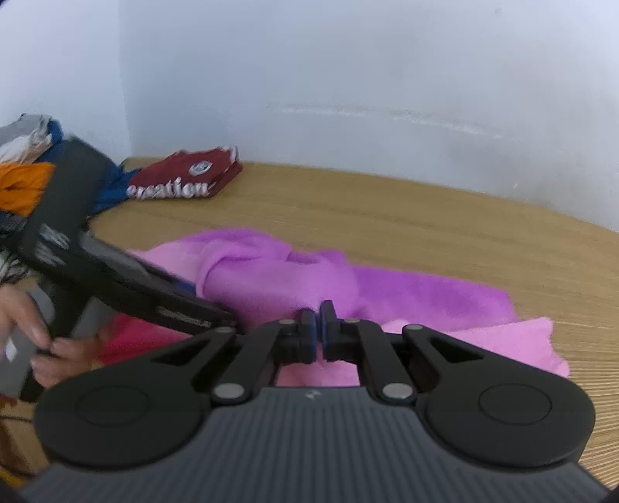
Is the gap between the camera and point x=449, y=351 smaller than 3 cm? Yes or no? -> no
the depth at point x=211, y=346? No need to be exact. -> 8 cm
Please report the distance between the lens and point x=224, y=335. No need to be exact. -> 9 cm
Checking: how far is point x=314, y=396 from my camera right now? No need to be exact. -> 6 cm
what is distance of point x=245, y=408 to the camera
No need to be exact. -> 6 cm
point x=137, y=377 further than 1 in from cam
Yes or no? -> yes
